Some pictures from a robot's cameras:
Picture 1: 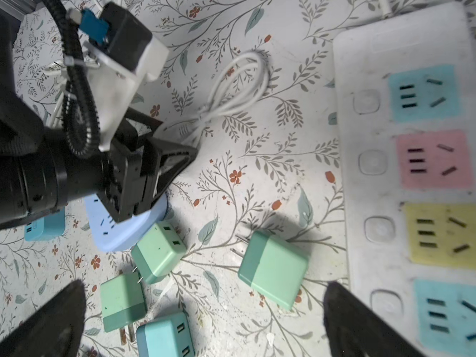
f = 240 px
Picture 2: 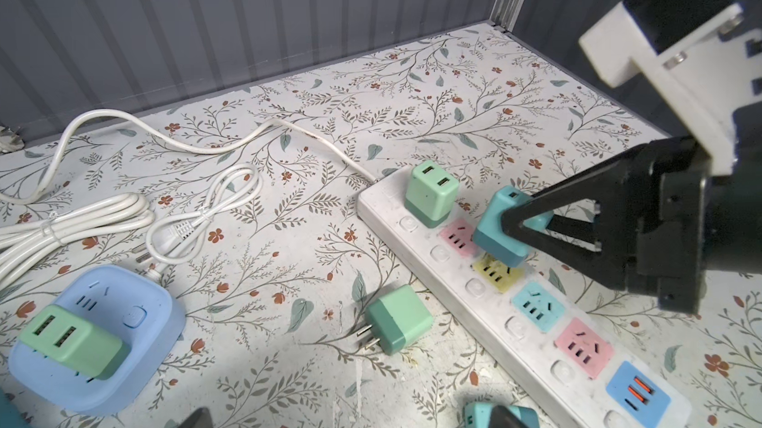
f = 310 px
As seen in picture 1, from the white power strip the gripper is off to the left.
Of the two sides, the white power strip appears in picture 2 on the right.
